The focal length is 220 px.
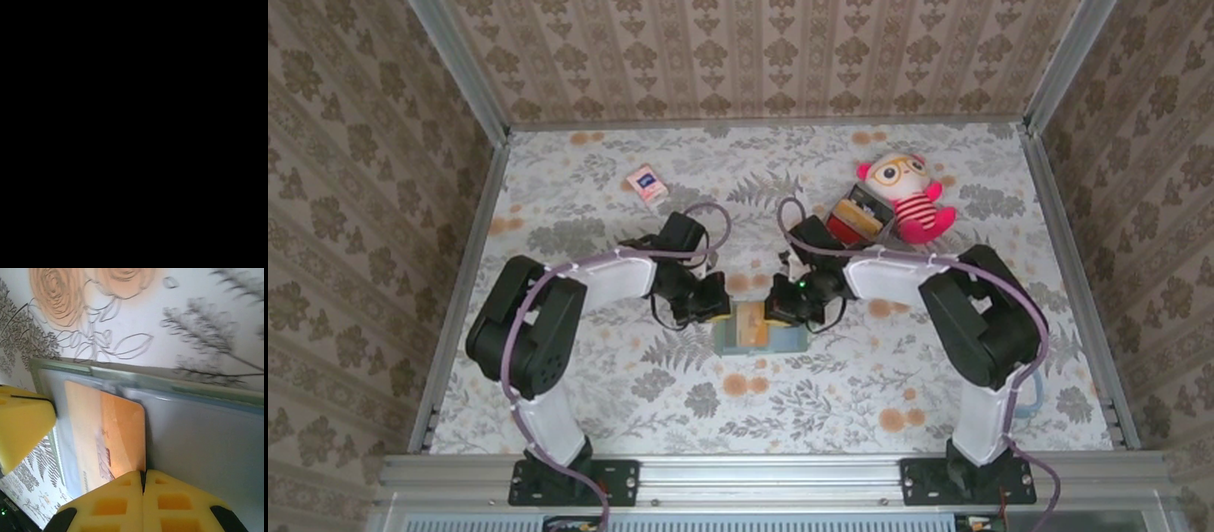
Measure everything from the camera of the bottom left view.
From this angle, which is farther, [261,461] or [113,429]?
[113,429]

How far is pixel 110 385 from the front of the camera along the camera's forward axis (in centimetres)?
9.7

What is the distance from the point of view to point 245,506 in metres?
0.07

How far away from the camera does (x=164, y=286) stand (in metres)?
0.07

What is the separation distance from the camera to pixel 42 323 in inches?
4.56

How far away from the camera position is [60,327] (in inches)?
4.23

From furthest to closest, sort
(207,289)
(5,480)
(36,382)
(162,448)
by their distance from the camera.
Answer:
(5,480) → (36,382) → (162,448) → (207,289)

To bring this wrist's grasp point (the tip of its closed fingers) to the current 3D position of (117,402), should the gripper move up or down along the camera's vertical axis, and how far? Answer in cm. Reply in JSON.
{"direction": "up", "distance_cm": 3.4}

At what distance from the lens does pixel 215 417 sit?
6.9 cm

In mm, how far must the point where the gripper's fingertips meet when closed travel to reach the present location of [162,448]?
18

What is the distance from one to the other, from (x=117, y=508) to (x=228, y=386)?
5.4cm

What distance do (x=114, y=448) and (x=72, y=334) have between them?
0.193 ft

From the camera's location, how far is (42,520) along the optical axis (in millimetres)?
295

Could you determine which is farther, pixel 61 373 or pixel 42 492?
pixel 42 492

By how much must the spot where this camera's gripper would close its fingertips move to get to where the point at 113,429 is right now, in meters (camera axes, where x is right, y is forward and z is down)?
(-0.014, 0.010, -0.021)

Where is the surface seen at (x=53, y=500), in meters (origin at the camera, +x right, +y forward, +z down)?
(-0.083, 0.229, 0.106)

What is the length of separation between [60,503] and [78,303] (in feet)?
0.65

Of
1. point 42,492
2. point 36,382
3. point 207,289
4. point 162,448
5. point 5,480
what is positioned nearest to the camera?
point 207,289

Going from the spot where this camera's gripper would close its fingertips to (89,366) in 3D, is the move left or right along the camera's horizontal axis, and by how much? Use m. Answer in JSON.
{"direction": "left", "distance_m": 0.025}

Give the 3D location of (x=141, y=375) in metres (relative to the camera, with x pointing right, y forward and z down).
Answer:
(0.004, 0.086, -0.010)

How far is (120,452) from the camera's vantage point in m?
0.10

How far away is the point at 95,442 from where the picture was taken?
0.388 ft

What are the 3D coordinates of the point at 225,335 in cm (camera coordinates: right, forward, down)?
(2.7, 6.1, -1.9)

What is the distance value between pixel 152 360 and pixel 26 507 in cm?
34.5

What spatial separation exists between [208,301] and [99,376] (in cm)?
5.8

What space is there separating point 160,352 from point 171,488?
0.05 metres

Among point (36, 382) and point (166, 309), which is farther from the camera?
point (36, 382)
